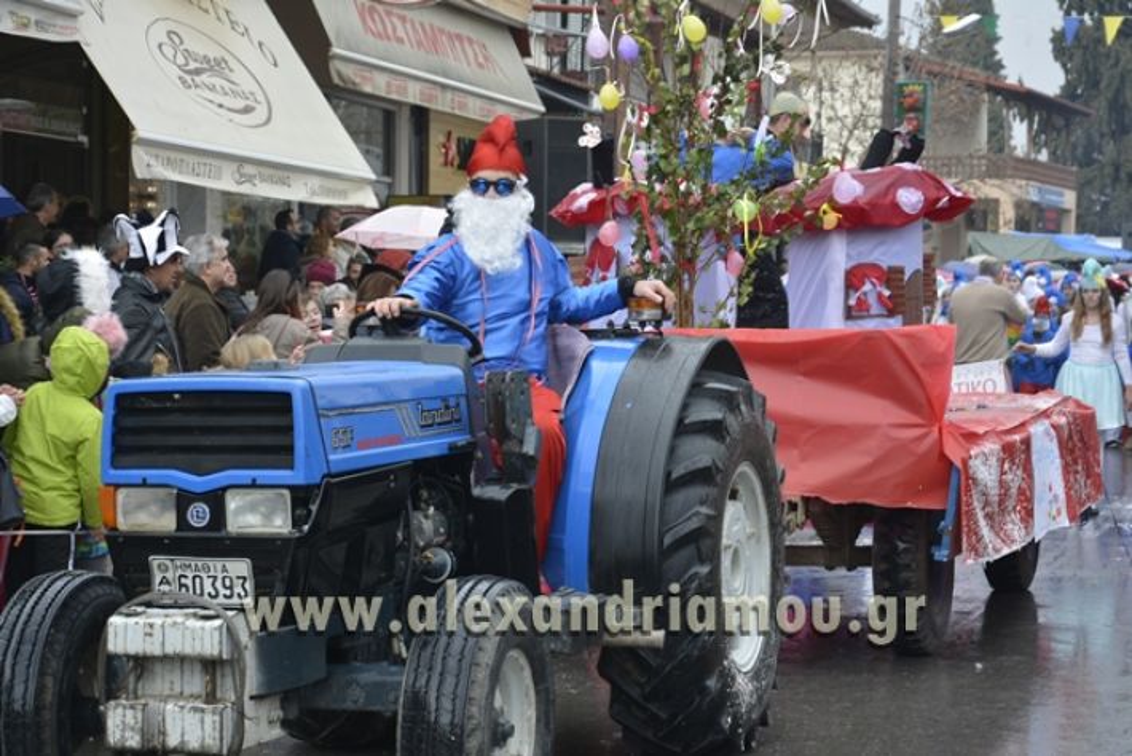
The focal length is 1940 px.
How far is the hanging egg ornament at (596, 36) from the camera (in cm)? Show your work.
Endpoints: (592, 11), (609, 53)
True size ≈ 23.4 cm
Apparent size = √((609 - 592)² + (53 - 11)²) = 45 px
Distance from the camera = focal length × true size / apparent size = 1940 × 23.4 / 45 = 1008.8 cm
